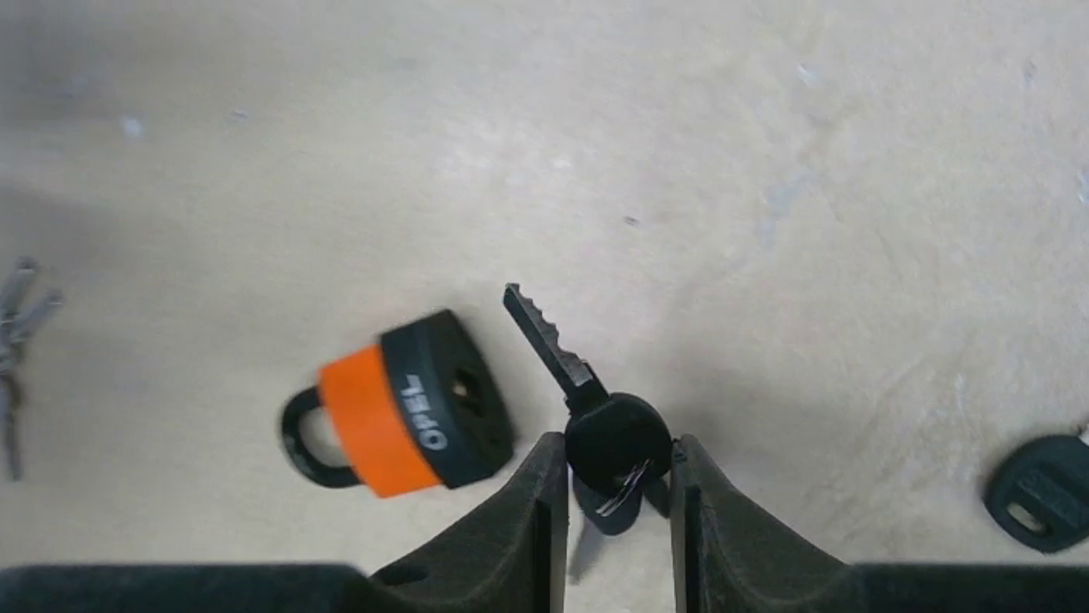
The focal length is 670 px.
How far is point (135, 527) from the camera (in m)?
0.239
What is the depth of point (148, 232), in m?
0.203
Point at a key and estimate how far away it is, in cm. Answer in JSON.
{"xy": [1052, 498], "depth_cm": 15.9}
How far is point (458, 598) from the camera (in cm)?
6.1
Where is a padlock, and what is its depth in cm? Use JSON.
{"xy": [410, 398], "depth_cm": 16.9}
